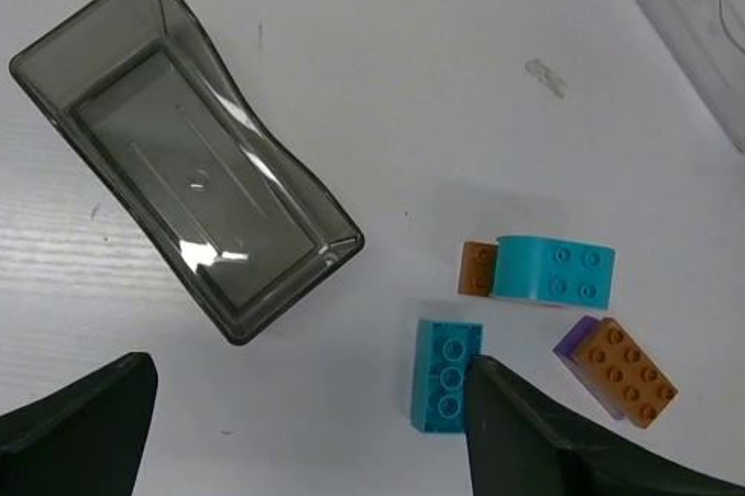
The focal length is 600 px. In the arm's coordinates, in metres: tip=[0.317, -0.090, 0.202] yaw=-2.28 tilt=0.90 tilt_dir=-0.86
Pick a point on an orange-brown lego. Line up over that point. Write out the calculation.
Orange-brown lego: pixel (613, 358)
Where the gripper would land: (254, 340)
Error right in the picture ≈ 0.209 m
Error up in the picture ≈ -0.013 m
Picture right, in the arm's axes = (cos(yaw), sin(yaw)) = (cos(-2.28), sin(-2.28)) = (-0.651, -0.759)
Picture up, in the arm's axes = (-sin(yaw), cos(yaw)) = (0.759, -0.651)
Move = error right · picture right + error up · picture up = 0.209 · (-0.651, -0.759) + (-0.013) · (0.759, -0.651) = (-0.146, -0.150) m
Goal = tip + move = (0.317, -0.090) + (-0.146, -0.150) = (0.171, -0.240) m
Length of the move = √((-0.146)² + (-0.150)²) = 0.209 m
Lined up before moving (within 0.02 m)? 0.209 ≥ 0.02, so no
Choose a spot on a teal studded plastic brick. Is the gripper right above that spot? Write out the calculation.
Teal studded plastic brick: pixel (445, 343)
Where the gripper would land: (254, 340)
Error right in the picture ≈ 0.109 m
Error up in the picture ≈ -0.004 m
Picture right, in the arm's axes = (cos(yaw), sin(yaw)) = (cos(-2.28), sin(-2.28)) = (-0.651, -0.759)
Picture up, in the arm's axes = (-sin(yaw), cos(yaw)) = (0.759, -0.651)
Move = error right · picture right + error up · picture up = 0.109 · (-0.651, -0.759) + (-0.004) · (0.759, -0.651) = (-0.074, -0.080) m
Goal = tip + move = (0.317, -0.090) + (-0.074, -0.080) = (0.243, -0.170) m
Length of the move = √((-0.074)² + (-0.080)²) = 0.109 m
Lined up (within 0.02 m)? 0.109 ≥ 0.02, so no
